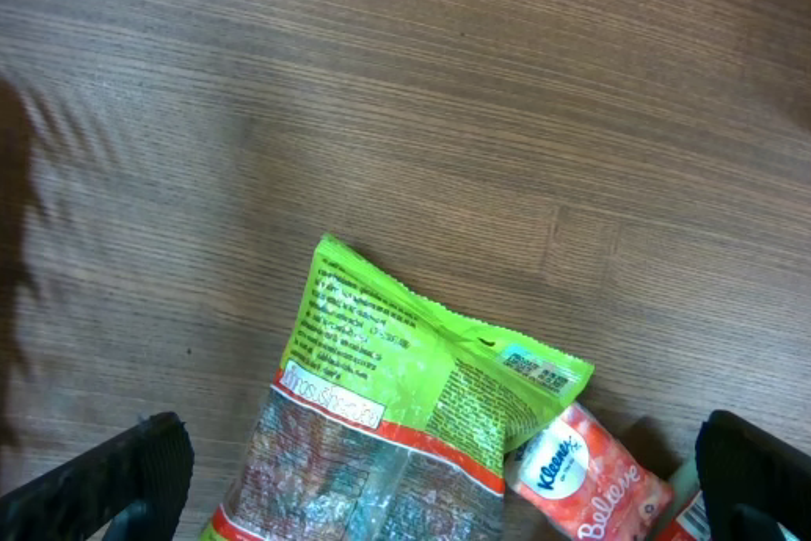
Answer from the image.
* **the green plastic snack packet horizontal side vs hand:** left
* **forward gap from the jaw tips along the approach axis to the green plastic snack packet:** 0.10 m
